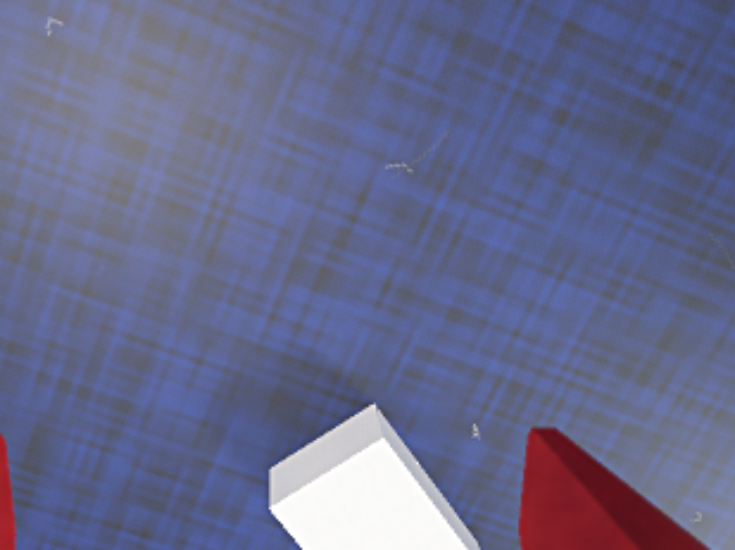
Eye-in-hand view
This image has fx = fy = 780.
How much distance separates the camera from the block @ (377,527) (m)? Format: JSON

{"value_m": 0.227}

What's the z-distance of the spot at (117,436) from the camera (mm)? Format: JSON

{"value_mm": 230}

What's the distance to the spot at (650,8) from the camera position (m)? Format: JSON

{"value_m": 0.209}

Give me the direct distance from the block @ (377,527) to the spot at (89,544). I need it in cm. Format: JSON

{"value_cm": 9.2}

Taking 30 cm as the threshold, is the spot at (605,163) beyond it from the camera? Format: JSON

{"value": false}

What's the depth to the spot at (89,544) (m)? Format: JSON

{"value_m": 0.241}

